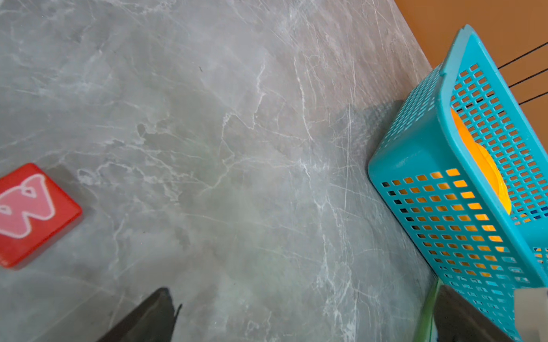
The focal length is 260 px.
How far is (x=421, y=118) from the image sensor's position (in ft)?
0.680

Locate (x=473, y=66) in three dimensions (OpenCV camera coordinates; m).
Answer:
(0.270, -0.132, 0.319)

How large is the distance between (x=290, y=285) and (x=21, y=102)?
0.177m

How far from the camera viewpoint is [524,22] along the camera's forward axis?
0.373 m

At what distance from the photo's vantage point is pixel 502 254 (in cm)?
19.5

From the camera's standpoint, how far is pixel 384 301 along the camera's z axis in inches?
9.12

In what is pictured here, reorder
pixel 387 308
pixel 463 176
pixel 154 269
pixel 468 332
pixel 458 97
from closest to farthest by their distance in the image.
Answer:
pixel 468 332, pixel 154 269, pixel 463 176, pixel 387 308, pixel 458 97

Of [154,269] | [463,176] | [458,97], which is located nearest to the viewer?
[154,269]

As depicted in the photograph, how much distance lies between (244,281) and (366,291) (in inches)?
4.45

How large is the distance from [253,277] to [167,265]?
52 millimetres

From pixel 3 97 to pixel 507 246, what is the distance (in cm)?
31.5

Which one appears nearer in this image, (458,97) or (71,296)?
(71,296)

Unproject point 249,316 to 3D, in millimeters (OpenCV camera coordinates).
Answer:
(-13, 82, 170)

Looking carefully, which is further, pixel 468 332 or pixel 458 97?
pixel 458 97

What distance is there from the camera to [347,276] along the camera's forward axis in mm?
217

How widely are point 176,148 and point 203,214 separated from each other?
0.140ft

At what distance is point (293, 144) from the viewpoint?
226mm

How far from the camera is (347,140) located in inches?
10.49

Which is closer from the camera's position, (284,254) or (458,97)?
(284,254)

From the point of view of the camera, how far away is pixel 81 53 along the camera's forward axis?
162 mm

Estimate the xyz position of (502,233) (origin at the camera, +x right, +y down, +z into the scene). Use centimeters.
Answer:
(16.5, 4.2, 17.5)

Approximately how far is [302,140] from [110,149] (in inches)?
5.47

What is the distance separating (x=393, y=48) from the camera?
0.399 meters
